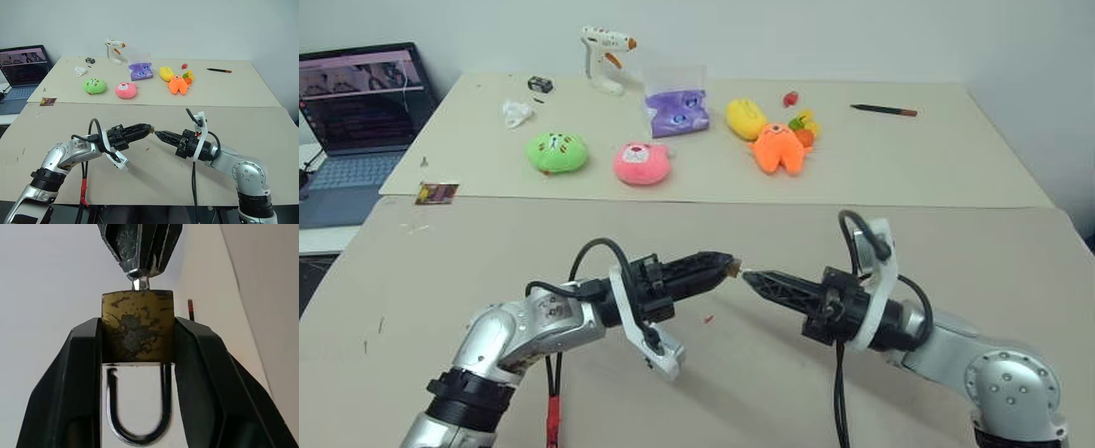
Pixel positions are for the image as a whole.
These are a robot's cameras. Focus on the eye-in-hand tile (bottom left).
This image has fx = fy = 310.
width (the brass padlock at (x=136, y=326)) ... 0.021 m
